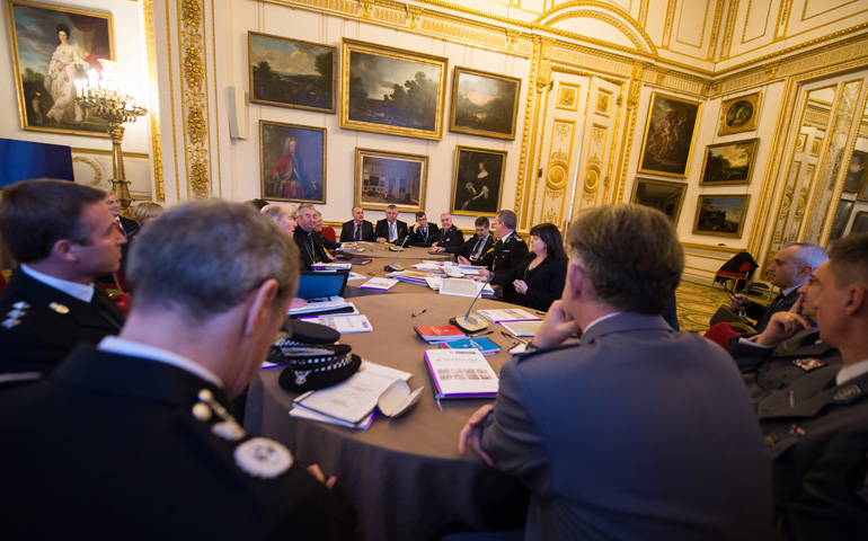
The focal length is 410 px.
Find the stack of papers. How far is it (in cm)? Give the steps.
Location: (348, 398)
Opposite edges: (291, 416), (409, 373)
Apparent size = √((409 − 291)² + (416 − 373)²) = 126 px
True size ≈ 40.7 cm
Depth = focal length × true size / apparent size = 410 × 40.7 / 126 = 132.4 cm
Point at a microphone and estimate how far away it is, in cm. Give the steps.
Location: (472, 319)
Opposite edges: (465, 333), (493, 271)
Apparent size = √((493 − 465)² + (333 − 271)²) = 68 px
True size ≈ 33.1 cm
Depth = focal length × true size / apparent size = 410 × 33.1 / 68 = 199.6 cm
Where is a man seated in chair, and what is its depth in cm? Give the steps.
Location: (785, 280)
Opposite edges: (750, 317), (816, 245)
Apparent size = √((816 − 750)² + (317 − 245)²) = 98 px
True size ≈ 61.2 cm
Depth = focal length × true size / apparent size = 410 × 61.2 / 98 = 256.0 cm
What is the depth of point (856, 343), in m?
1.264
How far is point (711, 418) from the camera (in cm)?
100.1
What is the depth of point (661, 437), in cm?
97.1
